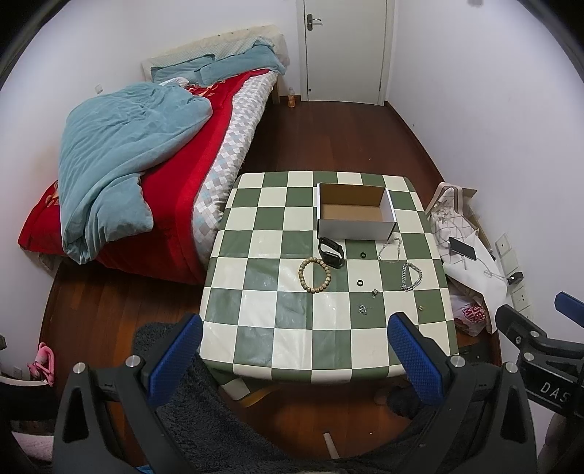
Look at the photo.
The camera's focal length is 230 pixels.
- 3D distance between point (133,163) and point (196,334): 74.3 cm
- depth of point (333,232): 52.0 cm
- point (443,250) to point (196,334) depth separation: 72.1 cm
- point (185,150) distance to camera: 73.1 cm
